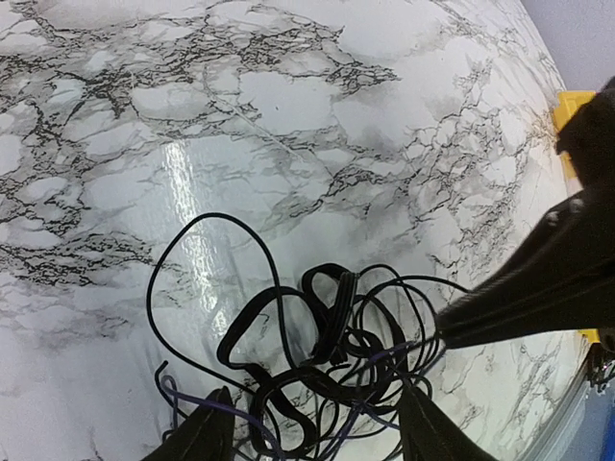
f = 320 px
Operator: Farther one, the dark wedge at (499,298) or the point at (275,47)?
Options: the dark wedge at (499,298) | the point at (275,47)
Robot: the point at (275,47)
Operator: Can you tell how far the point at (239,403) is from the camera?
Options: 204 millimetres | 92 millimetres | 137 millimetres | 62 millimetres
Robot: 137 millimetres
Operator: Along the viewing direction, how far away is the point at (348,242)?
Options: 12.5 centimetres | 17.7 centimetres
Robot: 17.7 centimetres
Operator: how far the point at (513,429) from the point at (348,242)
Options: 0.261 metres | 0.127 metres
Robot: 0.261 metres
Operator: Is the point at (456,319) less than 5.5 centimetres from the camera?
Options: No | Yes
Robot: No
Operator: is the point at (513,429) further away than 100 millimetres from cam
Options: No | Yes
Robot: Yes
